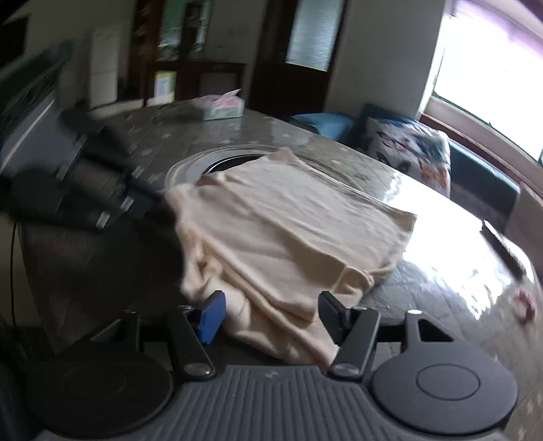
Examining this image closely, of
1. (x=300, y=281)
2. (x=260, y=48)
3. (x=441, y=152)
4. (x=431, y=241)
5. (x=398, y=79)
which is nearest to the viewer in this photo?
(x=300, y=281)

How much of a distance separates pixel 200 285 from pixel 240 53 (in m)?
2.80

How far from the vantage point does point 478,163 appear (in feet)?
4.26

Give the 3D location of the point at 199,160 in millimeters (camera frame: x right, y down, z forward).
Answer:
(-128, -129, 410)

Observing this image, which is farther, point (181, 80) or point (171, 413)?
point (181, 80)

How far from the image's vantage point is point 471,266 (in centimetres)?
32.2

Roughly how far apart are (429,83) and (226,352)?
220.6 cm

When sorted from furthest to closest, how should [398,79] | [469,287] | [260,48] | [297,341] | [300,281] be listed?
1. [260,48]
2. [398,79]
3. [469,287]
4. [300,281]
5. [297,341]

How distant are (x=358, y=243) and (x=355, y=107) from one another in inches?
77.20

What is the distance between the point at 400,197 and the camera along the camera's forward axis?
45.5cm

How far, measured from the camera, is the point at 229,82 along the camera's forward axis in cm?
238.8

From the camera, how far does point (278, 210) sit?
0.33 m

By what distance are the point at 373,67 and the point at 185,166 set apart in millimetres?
1968

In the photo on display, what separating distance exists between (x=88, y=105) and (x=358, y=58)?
13.412 ft

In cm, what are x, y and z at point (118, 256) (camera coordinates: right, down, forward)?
(-15.5, 2.1, 21.8)

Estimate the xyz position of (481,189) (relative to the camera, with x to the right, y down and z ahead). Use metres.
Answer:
(1.532, -0.338, 1.338)

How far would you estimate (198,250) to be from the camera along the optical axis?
0.22m

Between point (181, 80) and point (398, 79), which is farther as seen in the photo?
point (181, 80)

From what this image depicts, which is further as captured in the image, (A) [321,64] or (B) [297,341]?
(A) [321,64]

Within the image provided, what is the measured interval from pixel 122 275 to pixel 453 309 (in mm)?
370

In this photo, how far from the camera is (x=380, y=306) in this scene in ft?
0.76

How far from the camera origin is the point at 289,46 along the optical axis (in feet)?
6.97

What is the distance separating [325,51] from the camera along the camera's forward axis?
6.505 feet
